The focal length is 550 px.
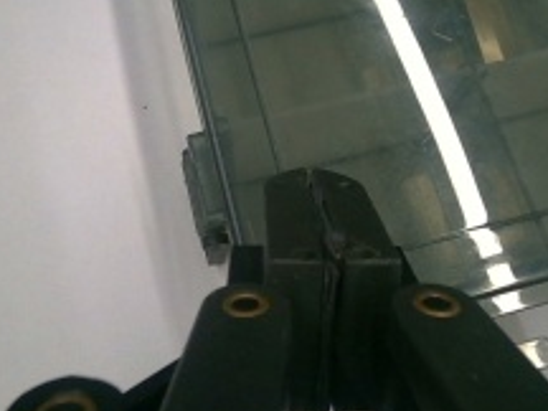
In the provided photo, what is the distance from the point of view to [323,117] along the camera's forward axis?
0.11 metres

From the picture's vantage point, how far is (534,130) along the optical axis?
170mm

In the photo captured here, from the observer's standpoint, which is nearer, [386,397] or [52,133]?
[386,397]

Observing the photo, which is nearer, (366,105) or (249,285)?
(249,285)

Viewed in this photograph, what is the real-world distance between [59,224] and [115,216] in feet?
0.05

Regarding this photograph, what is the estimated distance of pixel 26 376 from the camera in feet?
0.49

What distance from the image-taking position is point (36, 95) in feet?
0.56

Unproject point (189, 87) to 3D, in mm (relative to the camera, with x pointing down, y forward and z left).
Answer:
(-38, 173, 27)

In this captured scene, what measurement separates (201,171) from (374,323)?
5.8 centimetres

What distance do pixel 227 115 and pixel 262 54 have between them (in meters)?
0.06

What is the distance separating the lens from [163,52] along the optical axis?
176mm

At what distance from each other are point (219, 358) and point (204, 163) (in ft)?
0.22

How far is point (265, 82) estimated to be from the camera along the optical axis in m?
0.17

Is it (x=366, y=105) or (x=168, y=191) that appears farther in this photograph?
(x=168, y=191)

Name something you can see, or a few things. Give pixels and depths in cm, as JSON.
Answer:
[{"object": "lid", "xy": [488, 39], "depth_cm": 17.6}, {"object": "latch", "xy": [204, 201], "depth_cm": 12.3}]

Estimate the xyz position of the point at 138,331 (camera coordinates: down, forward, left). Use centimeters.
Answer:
(3.4, 15.3, 3.7)

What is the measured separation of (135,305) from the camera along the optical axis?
15.4cm

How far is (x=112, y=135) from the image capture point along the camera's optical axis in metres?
0.17
